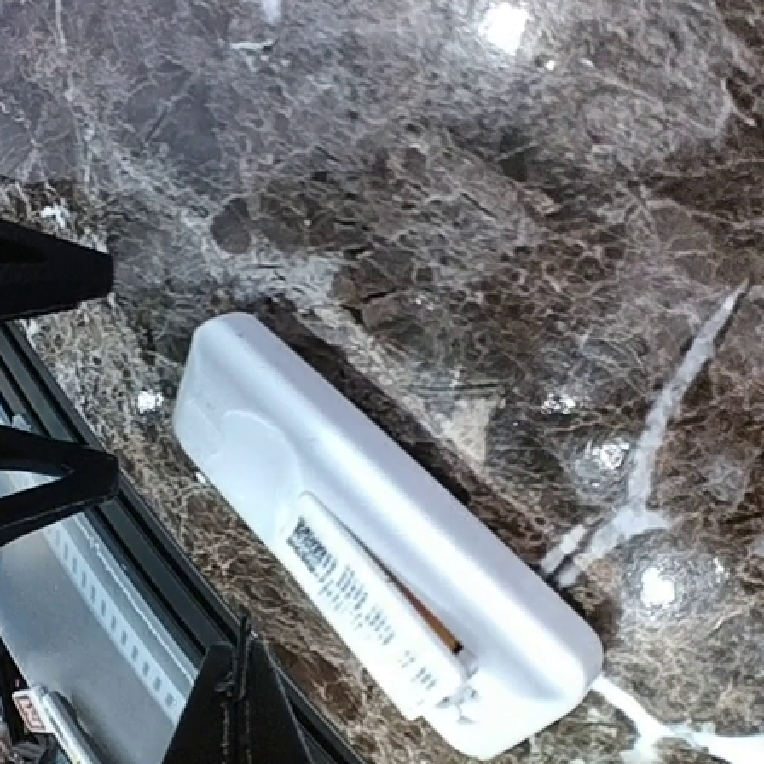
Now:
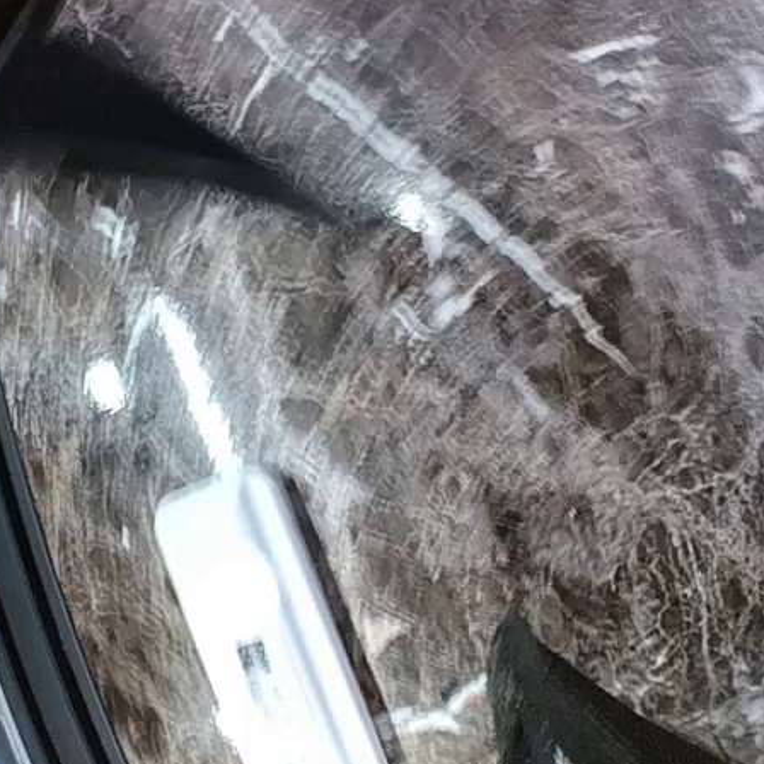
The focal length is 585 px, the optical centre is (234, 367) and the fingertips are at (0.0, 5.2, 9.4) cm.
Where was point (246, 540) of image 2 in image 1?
[228, 399]
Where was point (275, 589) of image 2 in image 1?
[283, 441]
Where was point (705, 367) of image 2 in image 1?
out of view
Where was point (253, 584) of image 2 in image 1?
[259, 448]
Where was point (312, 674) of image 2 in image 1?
[384, 530]
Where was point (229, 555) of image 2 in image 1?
[225, 429]
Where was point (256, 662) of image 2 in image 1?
[311, 551]
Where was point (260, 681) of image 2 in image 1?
[328, 576]
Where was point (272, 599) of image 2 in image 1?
[285, 457]
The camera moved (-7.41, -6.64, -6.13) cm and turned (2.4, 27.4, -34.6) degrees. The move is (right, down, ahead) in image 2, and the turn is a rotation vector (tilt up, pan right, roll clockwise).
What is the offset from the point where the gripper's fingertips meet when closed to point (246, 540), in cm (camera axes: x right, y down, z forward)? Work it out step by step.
In image 1: (228, 399)
Lens distortion: small
Without the rotation = (228, 399) rotated by (-2.4, -27.4, 34.6) degrees = (-87, 327)
Disparity in x = -87 − 246 = -333 px
Pixels from centre = -87 − 234 = -321 px
Depth = (focal length × move right − pixels from centre × move ahead) ÷ disparity = (585 × (-7.41) − (-321) × (-6.13)) ÷ (-333) = (-4334.85 − 1967.73) ÷ (-333) = -6302.58 ÷ (-333) = 18.9 cm
Right of the camera = (x − centre x) × depth ÷ focal length = (246 − 234) × 18.9 ÷ 585 = 0.4 cm
Down from the camera = (y − centre y) × depth ÷ focal length = (540 − 367) × 18.9 ÷ 585 = 5.6 cm
From the fingertips = (right, down, depth) − fingertips = (0.4, 5.6, 18.9) − (0.0, 5.2, 9.4) = (0.4, 0.4, 9.5) cm
Would closing now pinch that exact spot? no
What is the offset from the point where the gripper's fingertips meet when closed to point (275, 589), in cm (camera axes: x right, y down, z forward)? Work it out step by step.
In image 1: (283, 441)
Lens distortion: small
Without the rotation = (283, 441) rotated by (-2.4, -27.4, 34.6) degrees = (-59, 400)
Disparity in x = -59 − 275 = -334 px
Pixels from centre = -59 − 234 = -293 px
Depth = (focal length × move right − pixels from centre × move ahead) ÷ disparity = (585 × (-7.41) − (-293) × (-6.13)) ÷ (-334) = (-4334.85 − 1796.09) ÷ (-334) = -6130.94 ÷ (-334) = 18.4 cm
Right of the camera ≈ 1.3 cm
Down from the camera ≈ 7.3 cm
From the fingertips = (right, down, depth) − fingertips = (1.3, 7.3, 18.4) − (0.0, 5.2, 9.4) = (1.3, 2.1, 9.0) cm
Would closing now pinch that exact spot? no
